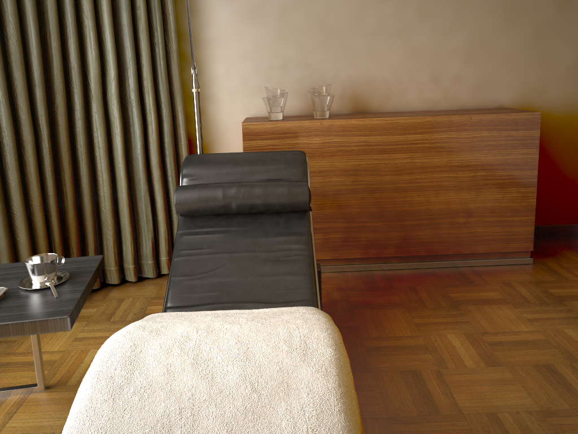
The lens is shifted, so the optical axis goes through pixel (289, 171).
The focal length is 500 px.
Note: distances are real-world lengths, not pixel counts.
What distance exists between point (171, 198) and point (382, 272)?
131 cm

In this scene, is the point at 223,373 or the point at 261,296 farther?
the point at 261,296

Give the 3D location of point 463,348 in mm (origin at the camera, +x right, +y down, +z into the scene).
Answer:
(730, 736, 2084)

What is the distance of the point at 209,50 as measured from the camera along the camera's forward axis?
122 inches

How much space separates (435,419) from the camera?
166 centimetres

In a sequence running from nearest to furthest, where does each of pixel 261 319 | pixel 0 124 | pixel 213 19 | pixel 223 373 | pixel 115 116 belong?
pixel 223 373, pixel 261 319, pixel 0 124, pixel 115 116, pixel 213 19

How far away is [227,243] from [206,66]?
58.1 inches

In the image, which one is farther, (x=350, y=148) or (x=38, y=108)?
(x=350, y=148)

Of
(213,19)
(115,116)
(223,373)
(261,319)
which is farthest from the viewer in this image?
(213,19)

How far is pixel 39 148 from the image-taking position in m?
2.45

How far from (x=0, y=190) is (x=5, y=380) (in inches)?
32.3

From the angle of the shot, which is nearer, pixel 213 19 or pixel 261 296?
pixel 261 296

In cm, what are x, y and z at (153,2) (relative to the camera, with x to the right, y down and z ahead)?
(-75, -94, 277)

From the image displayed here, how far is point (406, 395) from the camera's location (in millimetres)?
1791

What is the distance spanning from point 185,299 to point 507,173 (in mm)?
1967

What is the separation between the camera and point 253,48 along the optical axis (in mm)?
3116

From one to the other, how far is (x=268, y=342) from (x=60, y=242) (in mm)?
1750

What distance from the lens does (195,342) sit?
121cm

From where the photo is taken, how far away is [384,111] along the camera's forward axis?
3.20 meters

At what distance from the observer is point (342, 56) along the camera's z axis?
314 cm

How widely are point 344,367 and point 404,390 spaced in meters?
0.81

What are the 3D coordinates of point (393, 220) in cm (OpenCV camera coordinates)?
(61, 28, 288)

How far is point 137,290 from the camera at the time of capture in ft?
9.14
